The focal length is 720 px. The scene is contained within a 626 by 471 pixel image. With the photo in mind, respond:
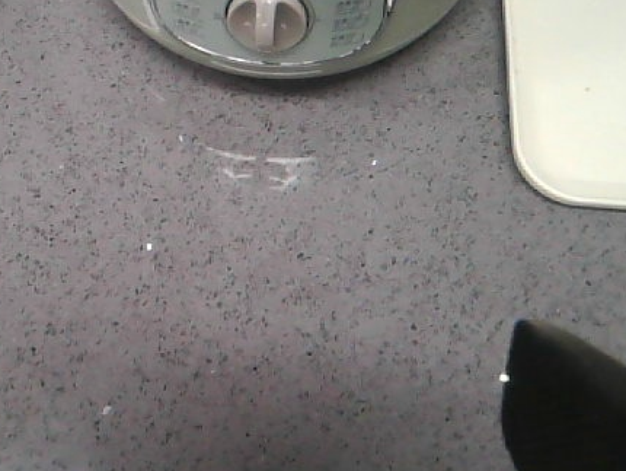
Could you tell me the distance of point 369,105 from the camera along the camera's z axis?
425 mm

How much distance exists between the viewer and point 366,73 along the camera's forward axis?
43.3cm

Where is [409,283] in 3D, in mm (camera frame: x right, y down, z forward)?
(50, 25, 387)

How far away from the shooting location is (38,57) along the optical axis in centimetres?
42.1

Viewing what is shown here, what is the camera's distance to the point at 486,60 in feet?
1.45

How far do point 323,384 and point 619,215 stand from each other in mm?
187

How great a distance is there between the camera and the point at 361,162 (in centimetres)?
41.1

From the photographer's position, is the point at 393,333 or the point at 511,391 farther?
the point at 393,333

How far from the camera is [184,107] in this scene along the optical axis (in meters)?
0.41

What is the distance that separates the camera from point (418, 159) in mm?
414

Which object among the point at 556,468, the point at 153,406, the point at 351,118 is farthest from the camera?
the point at 351,118

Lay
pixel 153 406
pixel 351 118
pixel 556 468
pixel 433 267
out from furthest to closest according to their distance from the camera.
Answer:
1. pixel 351 118
2. pixel 433 267
3. pixel 153 406
4. pixel 556 468

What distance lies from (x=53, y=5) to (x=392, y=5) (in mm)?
222

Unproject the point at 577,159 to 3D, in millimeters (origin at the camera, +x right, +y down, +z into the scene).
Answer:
(145, -43, 415)

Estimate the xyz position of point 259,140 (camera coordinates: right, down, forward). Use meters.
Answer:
(-0.031, -0.055, 0.411)

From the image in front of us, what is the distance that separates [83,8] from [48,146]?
0.329ft

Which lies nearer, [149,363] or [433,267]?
[149,363]

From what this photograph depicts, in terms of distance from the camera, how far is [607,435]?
0.316ft

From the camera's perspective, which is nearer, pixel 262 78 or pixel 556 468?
pixel 556 468

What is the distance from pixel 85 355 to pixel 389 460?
0.16m

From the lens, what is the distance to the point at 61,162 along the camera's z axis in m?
0.40

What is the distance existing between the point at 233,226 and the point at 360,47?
4.58 inches

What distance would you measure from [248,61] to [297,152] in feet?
0.21
